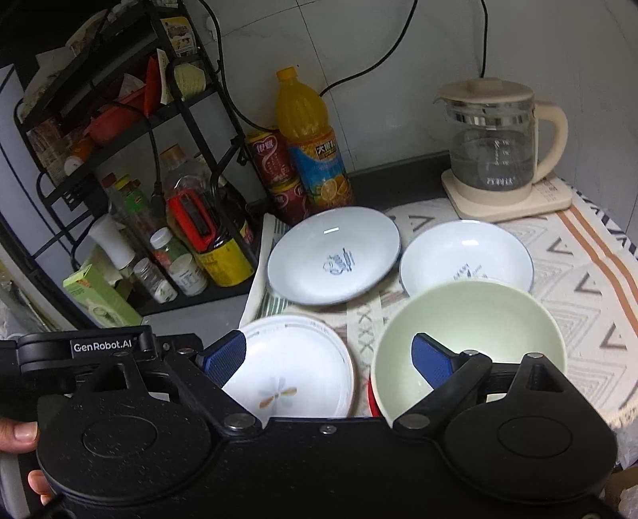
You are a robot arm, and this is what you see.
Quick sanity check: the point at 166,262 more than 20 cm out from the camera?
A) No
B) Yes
B) Yes
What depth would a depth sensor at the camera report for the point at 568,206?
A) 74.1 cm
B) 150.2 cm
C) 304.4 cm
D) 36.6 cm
D) 36.6 cm
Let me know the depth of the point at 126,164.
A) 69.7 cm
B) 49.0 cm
B) 49.0 cm
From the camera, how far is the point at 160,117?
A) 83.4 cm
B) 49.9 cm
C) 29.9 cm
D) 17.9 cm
C) 29.9 cm
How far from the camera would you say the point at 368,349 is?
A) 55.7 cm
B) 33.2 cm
B) 33.2 cm
